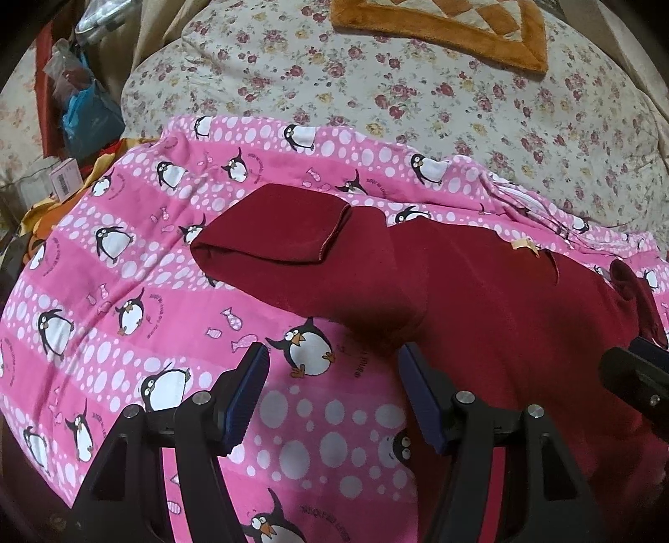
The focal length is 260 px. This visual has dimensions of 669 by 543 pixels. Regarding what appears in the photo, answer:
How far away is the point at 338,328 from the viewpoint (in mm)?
195

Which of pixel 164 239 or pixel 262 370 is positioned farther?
pixel 164 239

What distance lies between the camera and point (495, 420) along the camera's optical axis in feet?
0.210

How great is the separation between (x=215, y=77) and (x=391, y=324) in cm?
55.2

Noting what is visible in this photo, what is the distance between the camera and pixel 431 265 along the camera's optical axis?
0.767ft

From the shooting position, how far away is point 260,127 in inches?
13.53

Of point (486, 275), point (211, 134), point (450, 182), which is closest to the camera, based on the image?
point (486, 275)

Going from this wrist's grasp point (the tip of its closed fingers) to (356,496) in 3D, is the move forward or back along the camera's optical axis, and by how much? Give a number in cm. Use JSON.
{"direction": "back", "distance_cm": 2.1}

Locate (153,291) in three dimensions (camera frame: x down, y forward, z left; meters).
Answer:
(0.012, 0.227, 0.196)

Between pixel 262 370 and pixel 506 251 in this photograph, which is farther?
pixel 506 251

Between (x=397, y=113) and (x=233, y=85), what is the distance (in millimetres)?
316

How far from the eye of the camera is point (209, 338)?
18.2 centimetres

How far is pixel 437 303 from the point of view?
0.198 m

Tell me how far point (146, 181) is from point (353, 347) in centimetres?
36.6

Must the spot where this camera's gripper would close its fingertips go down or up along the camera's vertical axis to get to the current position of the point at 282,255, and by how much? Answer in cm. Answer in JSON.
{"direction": "up", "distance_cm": 5.5}

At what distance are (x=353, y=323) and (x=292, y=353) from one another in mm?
49

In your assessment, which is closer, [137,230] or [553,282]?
[553,282]

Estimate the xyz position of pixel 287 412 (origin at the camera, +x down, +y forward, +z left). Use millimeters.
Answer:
(84, 147, 30)

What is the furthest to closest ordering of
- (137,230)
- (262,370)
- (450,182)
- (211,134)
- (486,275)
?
(211,134), (450,182), (137,230), (486,275), (262,370)

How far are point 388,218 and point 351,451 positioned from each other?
0.283 meters

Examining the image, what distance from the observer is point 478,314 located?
18.5 cm

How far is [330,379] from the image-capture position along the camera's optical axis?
0.538ft

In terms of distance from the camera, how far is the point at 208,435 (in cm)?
6.1

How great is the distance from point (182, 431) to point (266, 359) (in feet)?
0.196

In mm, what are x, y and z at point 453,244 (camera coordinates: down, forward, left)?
(-38, 252, -127)

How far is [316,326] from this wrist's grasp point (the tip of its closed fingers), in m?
0.067

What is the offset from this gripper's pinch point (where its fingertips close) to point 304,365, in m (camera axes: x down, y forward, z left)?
(0.025, 0.042, 0.021)
